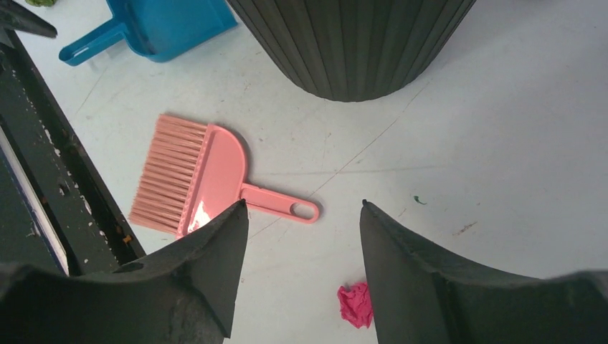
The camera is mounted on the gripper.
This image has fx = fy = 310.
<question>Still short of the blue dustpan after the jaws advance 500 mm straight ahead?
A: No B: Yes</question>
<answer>A</answer>
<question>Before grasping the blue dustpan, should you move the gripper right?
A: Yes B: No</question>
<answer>B</answer>
